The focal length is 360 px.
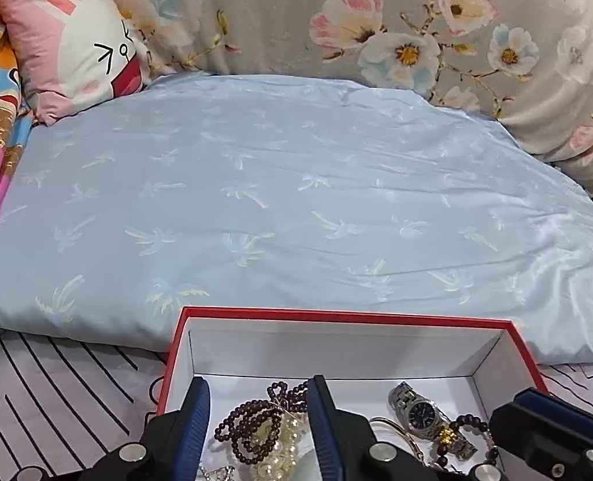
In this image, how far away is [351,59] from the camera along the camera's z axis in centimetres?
85.4

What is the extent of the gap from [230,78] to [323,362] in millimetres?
756

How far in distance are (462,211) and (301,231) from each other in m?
0.240

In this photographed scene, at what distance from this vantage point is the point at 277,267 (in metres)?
0.277

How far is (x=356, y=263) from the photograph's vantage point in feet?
0.977

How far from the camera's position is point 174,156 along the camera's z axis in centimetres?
42.1

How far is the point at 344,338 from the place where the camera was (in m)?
0.213

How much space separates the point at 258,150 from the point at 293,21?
0.531 m

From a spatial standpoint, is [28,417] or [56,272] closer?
[28,417]

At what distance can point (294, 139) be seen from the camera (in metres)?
0.533

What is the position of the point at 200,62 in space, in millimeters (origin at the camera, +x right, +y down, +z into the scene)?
(-235, -479, 834)

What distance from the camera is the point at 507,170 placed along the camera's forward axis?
26.94 inches

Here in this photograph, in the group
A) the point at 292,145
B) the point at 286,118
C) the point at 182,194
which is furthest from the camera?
the point at 286,118

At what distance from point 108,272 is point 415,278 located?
24.9 centimetres

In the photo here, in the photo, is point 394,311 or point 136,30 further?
point 136,30

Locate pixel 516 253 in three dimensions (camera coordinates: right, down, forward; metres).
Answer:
(0.267, 0.006, 0.371)

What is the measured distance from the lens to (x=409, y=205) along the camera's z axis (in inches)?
16.13

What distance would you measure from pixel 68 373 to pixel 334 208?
0.288 metres

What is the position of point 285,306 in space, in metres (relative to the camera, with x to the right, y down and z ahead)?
(-0.007, 0.046, 0.245)

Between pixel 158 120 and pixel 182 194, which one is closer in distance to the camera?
pixel 182 194

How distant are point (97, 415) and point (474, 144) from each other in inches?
34.11

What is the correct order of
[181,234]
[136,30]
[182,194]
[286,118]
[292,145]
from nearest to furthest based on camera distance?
1. [181,234]
2. [182,194]
3. [292,145]
4. [286,118]
5. [136,30]

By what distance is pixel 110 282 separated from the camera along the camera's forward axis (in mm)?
231
